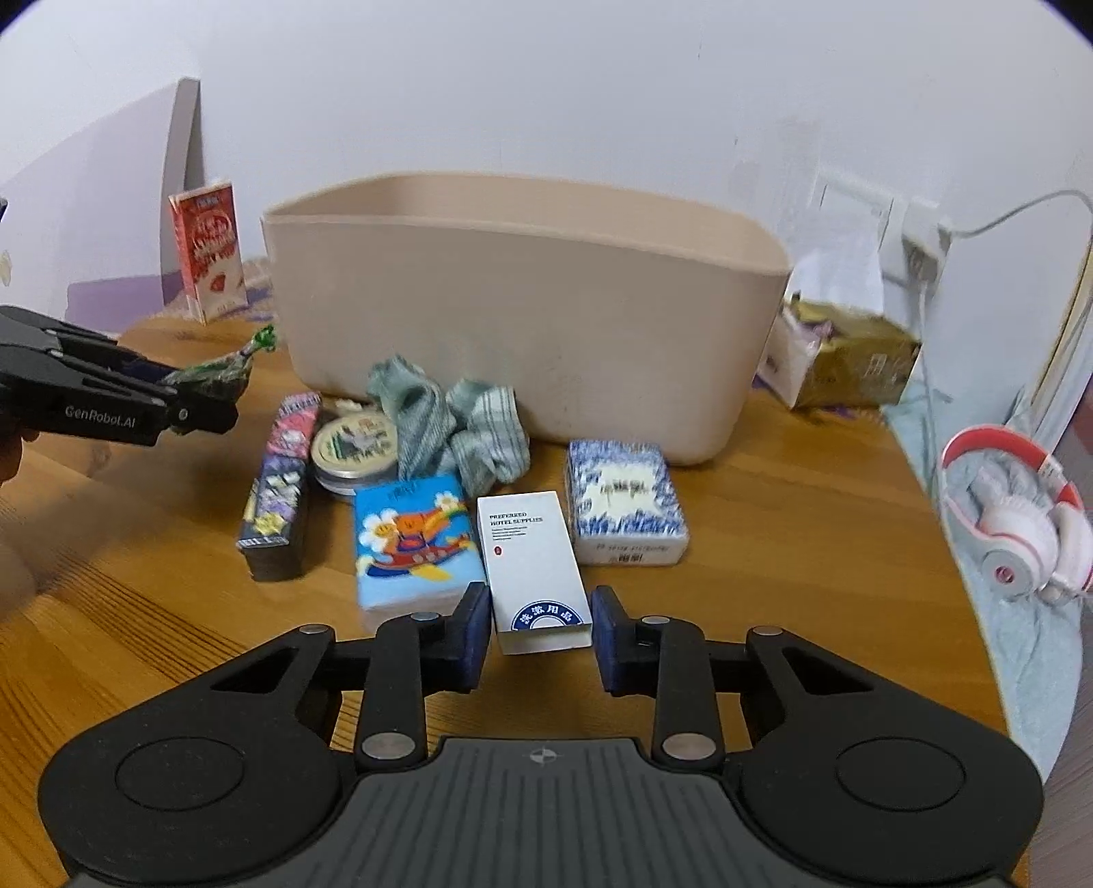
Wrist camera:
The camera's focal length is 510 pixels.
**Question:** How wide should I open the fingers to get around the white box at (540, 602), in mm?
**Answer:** 26 millimeters

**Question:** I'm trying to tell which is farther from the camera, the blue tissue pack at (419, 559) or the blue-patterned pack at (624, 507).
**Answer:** It's the blue-patterned pack.

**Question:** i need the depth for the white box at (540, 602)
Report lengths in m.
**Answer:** Estimated at 0.14 meters.

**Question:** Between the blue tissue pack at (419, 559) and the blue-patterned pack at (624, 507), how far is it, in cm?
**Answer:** It comes to 9 centimeters.

